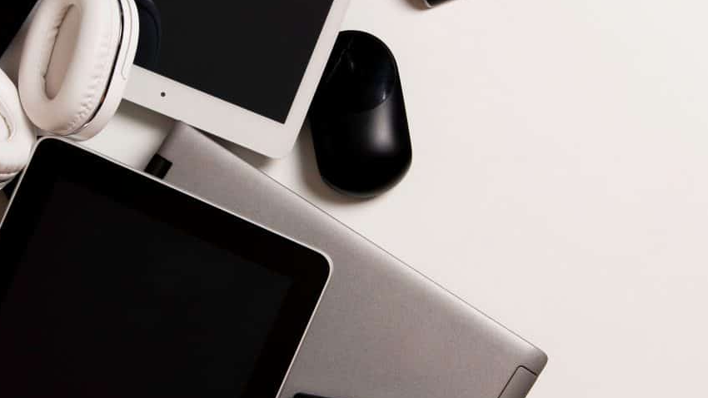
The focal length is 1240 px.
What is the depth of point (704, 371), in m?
0.83
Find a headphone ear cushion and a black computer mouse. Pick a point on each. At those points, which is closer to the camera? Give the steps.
Headphone ear cushion: pixel (70, 54), depth ≈ 70.7 cm
Black computer mouse: pixel (360, 118), depth ≈ 78.2 cm
Compare the depths: 70.7 < 78.2
Answer: headphone ear cushion
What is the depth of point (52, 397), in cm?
71.4
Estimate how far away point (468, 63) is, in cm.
81.8
